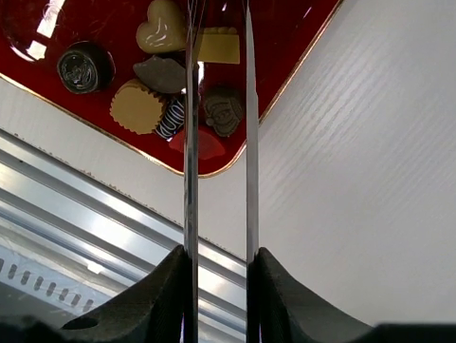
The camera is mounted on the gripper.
Query: In a horizontally flipped copy of this photo, which side would the dark round be on compared with the cream square, right or left?
[A] right [B] left
Result: A
Query: If the robot grabbed at the view's centre and missed the dark round, on which side of the dark round did that attempt land, left or right?
[A] right [B] left
Result: A
